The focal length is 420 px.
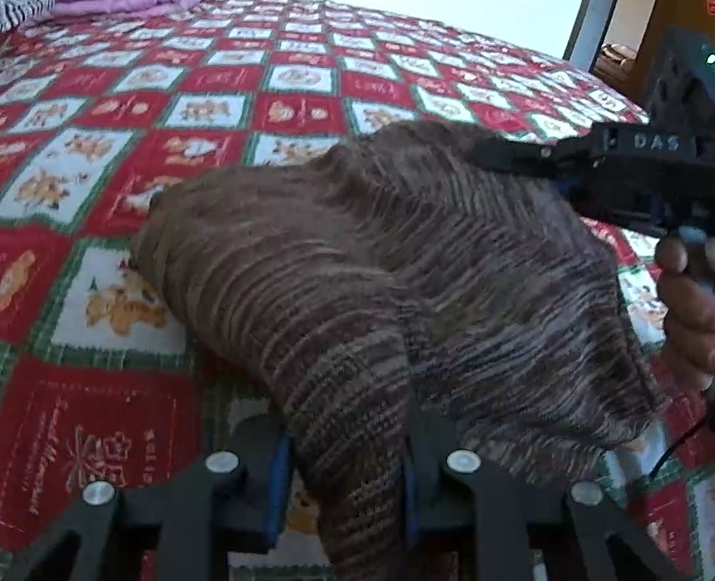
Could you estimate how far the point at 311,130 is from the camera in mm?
377

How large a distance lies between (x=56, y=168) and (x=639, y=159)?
1.251ft

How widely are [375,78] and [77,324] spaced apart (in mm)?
485

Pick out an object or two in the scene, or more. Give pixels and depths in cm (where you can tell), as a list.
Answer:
- red patchwork bedspread (17, 292): 17.5 cm
- brown striped knit garment (368, 279)

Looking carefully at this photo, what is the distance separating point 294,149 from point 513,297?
25.5cm

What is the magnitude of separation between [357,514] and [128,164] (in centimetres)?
30.9

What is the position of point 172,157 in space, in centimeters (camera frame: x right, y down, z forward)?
(-15.1, -10.9, 30.1)

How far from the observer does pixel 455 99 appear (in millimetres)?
550

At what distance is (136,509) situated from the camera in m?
0.063

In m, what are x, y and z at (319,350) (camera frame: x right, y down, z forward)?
(-0.009, 0.015, 0.099)

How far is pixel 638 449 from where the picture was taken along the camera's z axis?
0.189m

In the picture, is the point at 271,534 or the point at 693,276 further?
the point at 693,276

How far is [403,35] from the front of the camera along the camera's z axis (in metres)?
0.819

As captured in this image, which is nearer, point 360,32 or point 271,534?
point 271,534

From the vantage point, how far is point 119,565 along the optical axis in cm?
5.1

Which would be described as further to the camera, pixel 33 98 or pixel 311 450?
pixel 33 98

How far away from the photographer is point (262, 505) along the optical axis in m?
0.069

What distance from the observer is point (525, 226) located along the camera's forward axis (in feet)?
0.572
